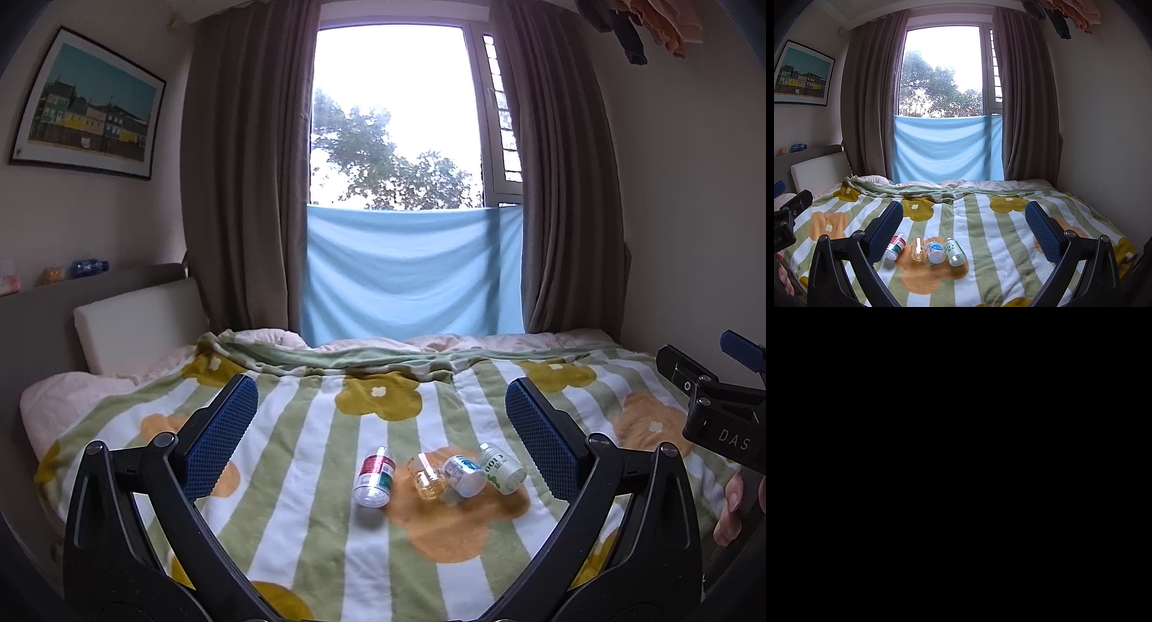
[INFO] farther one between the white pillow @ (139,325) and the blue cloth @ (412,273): the blue cloth
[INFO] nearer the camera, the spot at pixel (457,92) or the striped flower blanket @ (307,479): the striped flower blanket @ (307,479)
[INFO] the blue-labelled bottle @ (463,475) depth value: 43.3 centimeters
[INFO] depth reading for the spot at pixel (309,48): 100.0 centimeters
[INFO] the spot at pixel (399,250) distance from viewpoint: 135.6 centimeters
